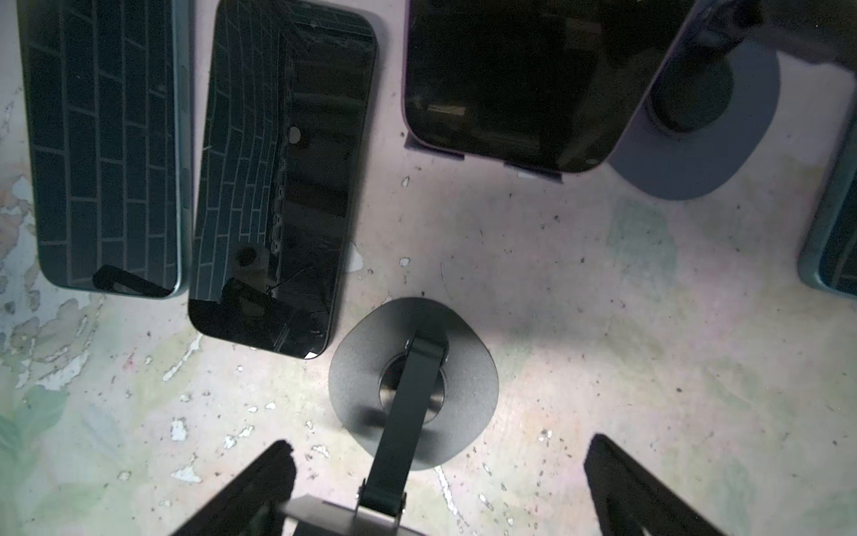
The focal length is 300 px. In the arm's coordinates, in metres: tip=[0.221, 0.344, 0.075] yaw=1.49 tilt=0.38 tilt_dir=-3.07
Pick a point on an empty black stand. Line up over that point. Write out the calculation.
Empty black stand: at (370, 371)
Where the gripper would land: (438, 390)
Gap right in the picture ≈ -0.035 m
Gap up in the picture ≈ 0.001 m
Picture right, in the arm's axes = (cos(yaw), sin(yaw)) = (cos(1.49), sin(1.49)) = (0.081, 0.997)
Picture up, in the arm's axes = (-sin(yaw), cos(yaw)) = (-0.997, 0.081)
Move = gap right × picture right + gap up × picture up = -0.035 × (0.081, 0.997) + 0.001 × (-0.997, 0.081) = (-0.004, -0.035) m
Target = tip + move = (0.221, 0.344) + (-0.004, -0.035) = (0.217, 0.309) m
Length of the move = √((-0.004)² + (-0.035)²) = 0.035 m
Lined up already (within 0.02 m)? 0.035 ≥ 0.02, so no
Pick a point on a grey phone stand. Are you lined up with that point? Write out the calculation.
Grey phone stand: at (705, 153)
Where the gripper would land: (438, 390)
Gap right in the picture ≈ 0.124 m
Gap up in the picture ≈ 0.101 m
Picture right, in the arm's axes = (cos(yaw), sin(yaw)) = (cos(1.49), sin(1.49)) = (0.081, 0.997)
Picture up, in the arm's axes = (-sin(yaw), cos(yaw)) = (-0.997, 0.081)
Move = gap right × picture right + gap up × picture up = 0.124 × (0.081, 0.997) + 0.101 × (-0.997, 0.081) = (-0.091, 0.132) m
Target = tip + move = (0.221, 0.344) + (-0.091, 0.132) = (0.130, 0.476) m
Length of the move = √((-0.091)² + 0.132²) = 0.160 m
Lined up (within 0.02 m)? 0.160 ≥ 0.02, so no
